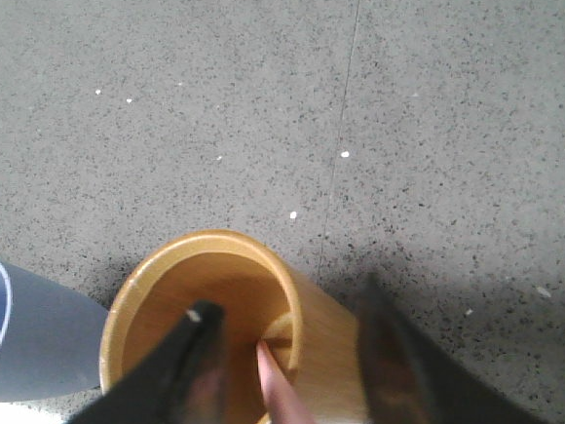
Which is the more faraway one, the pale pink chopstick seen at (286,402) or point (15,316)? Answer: Point (15,316).
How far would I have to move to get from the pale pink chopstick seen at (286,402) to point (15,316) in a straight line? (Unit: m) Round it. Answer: 0.19 m.
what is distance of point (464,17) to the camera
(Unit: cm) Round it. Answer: 34 cm.
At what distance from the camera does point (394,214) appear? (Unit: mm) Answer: 302 mm.
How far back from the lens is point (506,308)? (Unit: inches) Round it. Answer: 10 in.
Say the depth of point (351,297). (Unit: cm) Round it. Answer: 29 cm.
